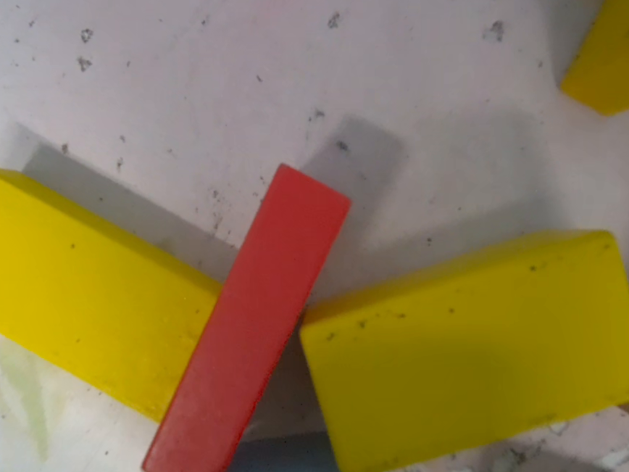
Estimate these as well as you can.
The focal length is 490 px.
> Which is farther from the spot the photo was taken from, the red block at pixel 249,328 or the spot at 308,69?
The spot at 308,69.
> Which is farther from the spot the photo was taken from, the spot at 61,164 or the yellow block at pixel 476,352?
The spot at 61,164.
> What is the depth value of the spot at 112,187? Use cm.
11.5 cm.
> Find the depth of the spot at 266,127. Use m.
0.114 m.
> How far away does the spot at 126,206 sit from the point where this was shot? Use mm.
115 mm.
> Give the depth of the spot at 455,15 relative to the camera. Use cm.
11.3 cm.
